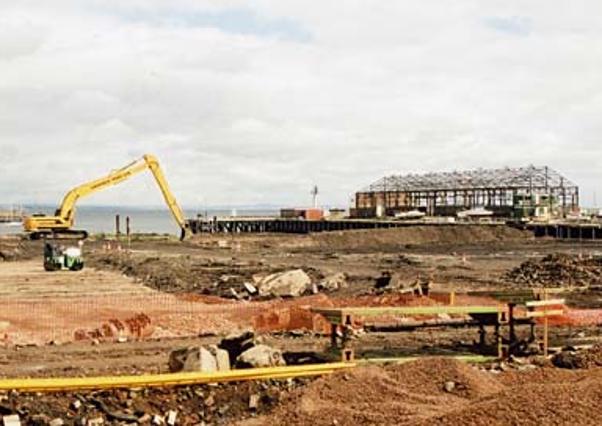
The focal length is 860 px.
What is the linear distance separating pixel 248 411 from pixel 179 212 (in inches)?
2564

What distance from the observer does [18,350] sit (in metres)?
18.8

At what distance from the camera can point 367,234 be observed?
7582 cm

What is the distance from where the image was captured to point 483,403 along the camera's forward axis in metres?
11.2

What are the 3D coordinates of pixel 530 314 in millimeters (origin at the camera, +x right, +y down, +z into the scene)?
(4640, 2041, 17336)

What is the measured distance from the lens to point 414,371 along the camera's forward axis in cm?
1339

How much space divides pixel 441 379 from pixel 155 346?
802 cm

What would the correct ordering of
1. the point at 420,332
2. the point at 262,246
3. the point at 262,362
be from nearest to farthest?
the point at 262,362
the point at 420,332
the point at 262,246

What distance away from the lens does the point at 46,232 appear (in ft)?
237

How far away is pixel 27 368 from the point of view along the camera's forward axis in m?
16.4

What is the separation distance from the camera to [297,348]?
18.7 metres

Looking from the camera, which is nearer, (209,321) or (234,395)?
(234,395)

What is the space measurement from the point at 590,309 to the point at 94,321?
14691 millimetres

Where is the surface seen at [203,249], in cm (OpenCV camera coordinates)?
(-721, 270, 6354)

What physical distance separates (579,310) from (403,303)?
5022 millimetres

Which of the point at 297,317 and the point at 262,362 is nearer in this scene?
the point at 262,362

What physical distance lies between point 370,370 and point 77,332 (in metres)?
9.90

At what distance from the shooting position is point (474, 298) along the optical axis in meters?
25.2

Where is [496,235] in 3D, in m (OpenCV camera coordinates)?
(17.86, 2.08, 78.26)

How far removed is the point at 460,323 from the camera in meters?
18.7

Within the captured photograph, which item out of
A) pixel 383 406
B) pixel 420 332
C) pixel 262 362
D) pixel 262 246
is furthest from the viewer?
pixel 262 246

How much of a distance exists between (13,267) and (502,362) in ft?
124
